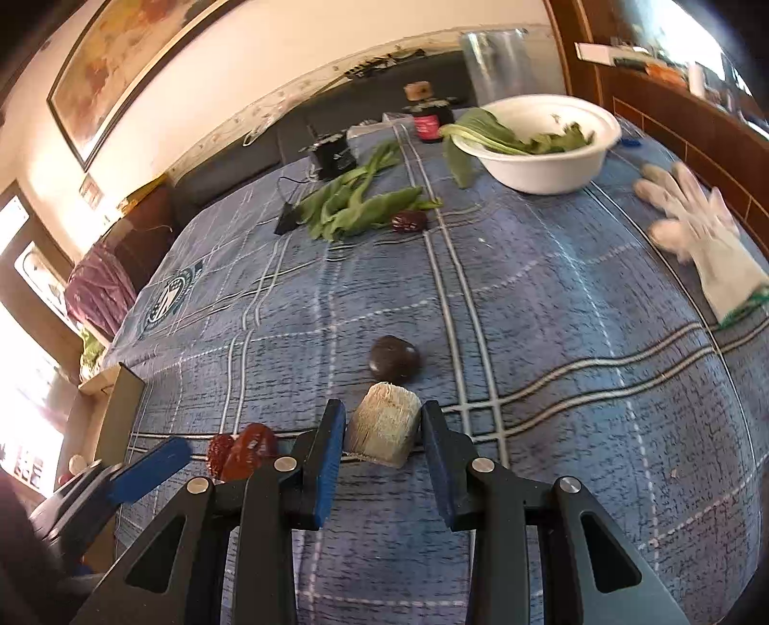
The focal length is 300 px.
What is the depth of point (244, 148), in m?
1.058
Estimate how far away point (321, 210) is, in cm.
28.9
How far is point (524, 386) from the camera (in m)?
0.121
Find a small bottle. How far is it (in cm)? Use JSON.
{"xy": [427, 115], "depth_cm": 31.1}
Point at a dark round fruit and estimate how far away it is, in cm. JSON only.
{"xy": [394, 358], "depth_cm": 14.3}
